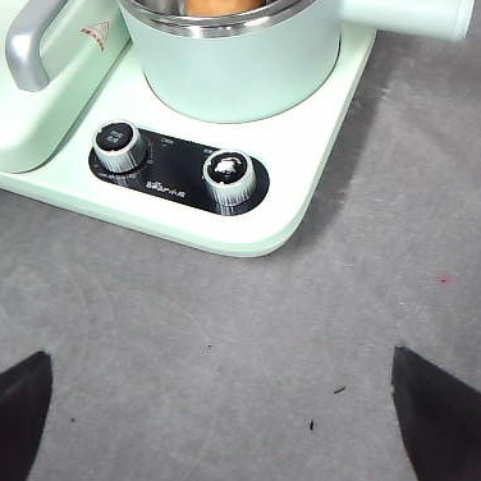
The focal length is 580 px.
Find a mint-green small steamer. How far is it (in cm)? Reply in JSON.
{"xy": [241, 67], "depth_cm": 37.0}
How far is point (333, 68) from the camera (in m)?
0.429
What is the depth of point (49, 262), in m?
0.445
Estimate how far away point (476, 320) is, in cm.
37.5
